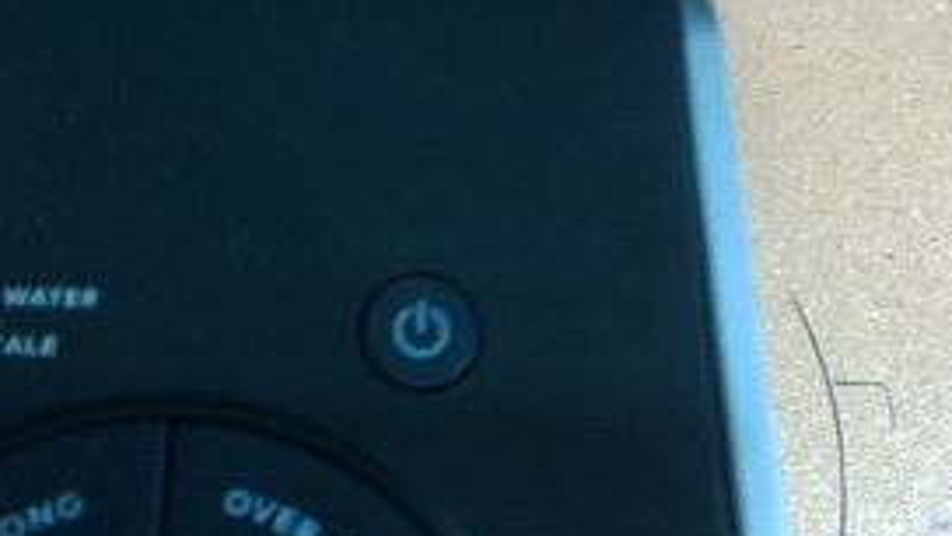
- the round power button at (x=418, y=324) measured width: 1.1 cm
